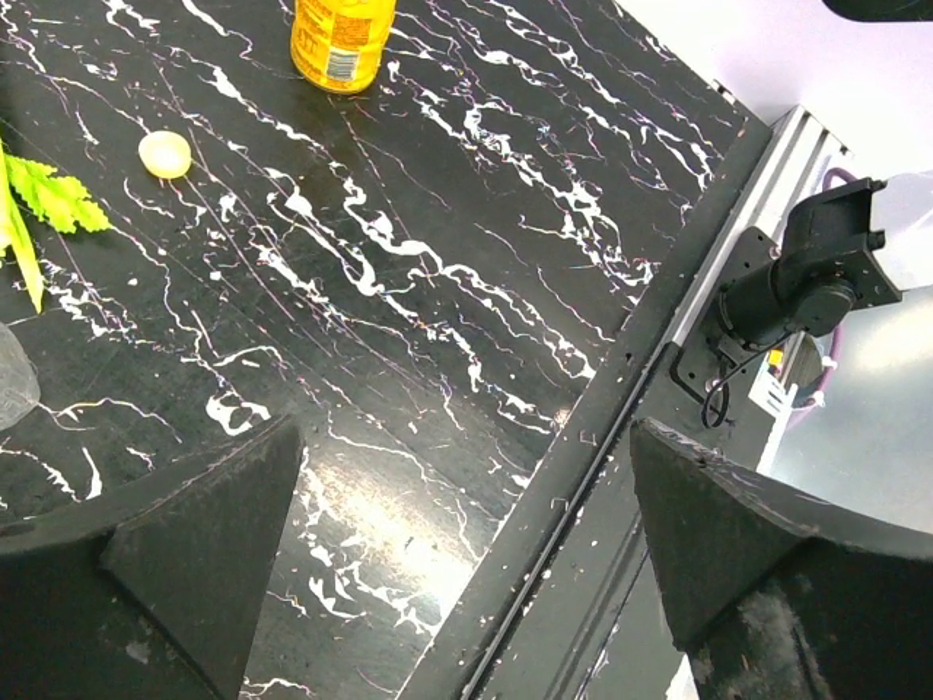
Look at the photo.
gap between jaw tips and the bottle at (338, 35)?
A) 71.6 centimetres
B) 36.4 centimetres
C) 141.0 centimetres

B

